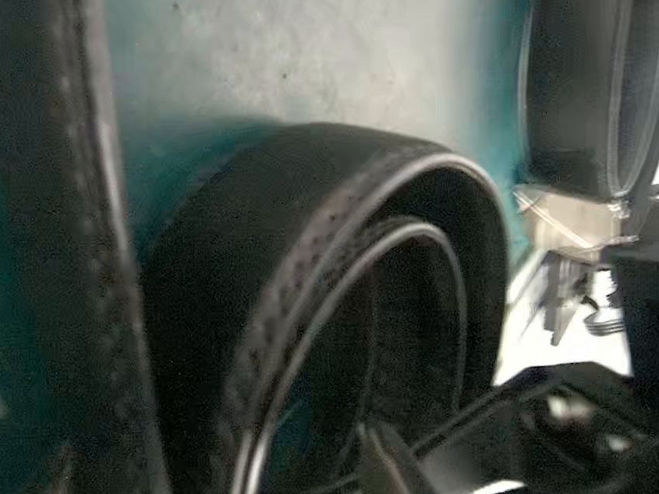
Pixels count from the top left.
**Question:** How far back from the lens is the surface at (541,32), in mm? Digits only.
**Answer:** 264

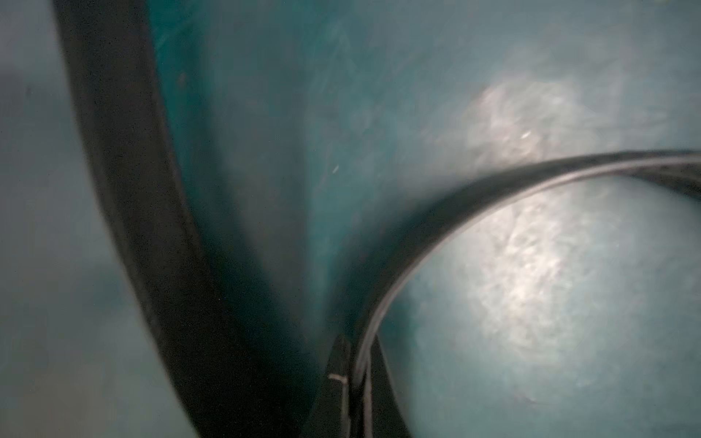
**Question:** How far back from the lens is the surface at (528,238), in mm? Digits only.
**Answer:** 85

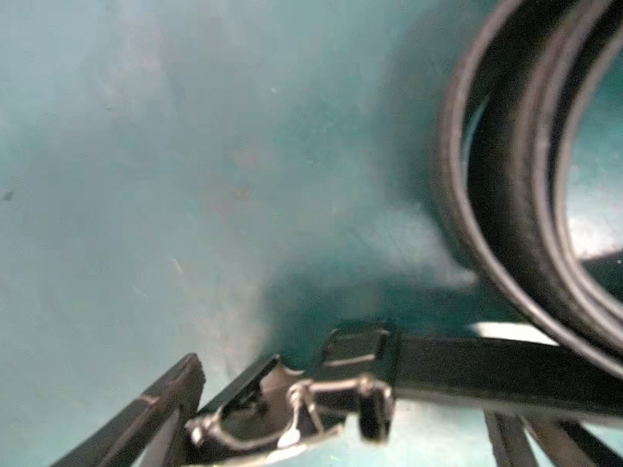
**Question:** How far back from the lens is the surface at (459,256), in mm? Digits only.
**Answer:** 93

